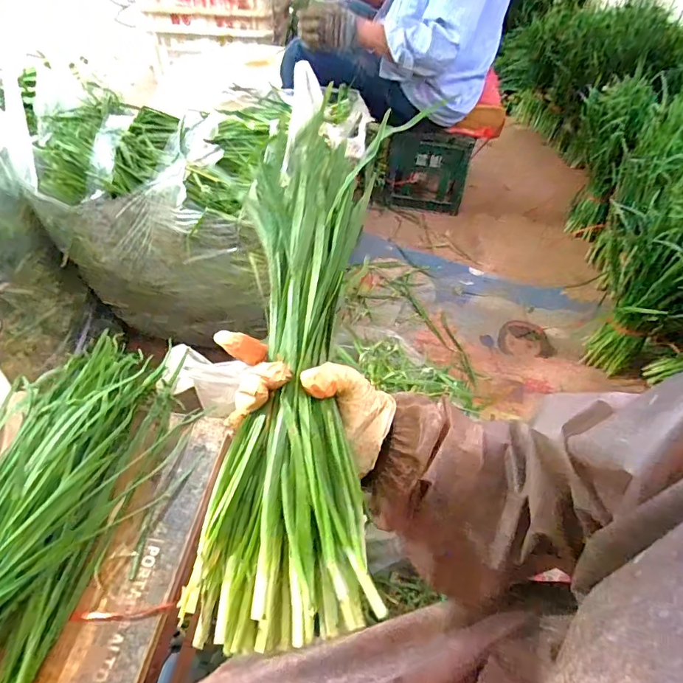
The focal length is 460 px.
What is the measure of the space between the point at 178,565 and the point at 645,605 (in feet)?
1.480

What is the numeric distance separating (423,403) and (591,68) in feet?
7.752

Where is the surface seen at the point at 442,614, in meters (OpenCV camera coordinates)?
(0.090, 0.242, 0.405)

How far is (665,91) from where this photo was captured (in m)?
1.358

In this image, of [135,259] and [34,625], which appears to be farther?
[135,259]

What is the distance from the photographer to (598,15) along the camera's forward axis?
1.887 m

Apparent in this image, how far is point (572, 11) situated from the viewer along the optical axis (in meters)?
1.891

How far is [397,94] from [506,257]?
2.173 ft

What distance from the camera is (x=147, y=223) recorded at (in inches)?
33.00

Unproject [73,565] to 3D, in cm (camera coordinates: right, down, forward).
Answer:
(-28.2, 23.6, 48.1)

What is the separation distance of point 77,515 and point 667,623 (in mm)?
533

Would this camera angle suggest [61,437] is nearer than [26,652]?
No

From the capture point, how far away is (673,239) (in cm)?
88.4

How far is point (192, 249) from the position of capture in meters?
0.843

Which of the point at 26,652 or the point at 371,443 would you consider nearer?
the point at 371,443

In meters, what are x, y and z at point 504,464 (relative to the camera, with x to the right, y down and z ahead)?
(0.123, 0.093, 0.345)

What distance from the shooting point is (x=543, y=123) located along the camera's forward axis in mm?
2199

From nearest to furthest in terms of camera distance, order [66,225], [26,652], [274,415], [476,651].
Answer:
[274,415]
[476,651]
[26,652]
[66,225]

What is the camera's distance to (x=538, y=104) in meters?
2.162

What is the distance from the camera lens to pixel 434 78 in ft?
4.395

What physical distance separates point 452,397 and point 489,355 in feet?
1.255

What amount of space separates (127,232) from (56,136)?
8.96 inches

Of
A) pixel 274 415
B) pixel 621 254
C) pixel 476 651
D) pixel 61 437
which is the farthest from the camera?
pixel 621 254
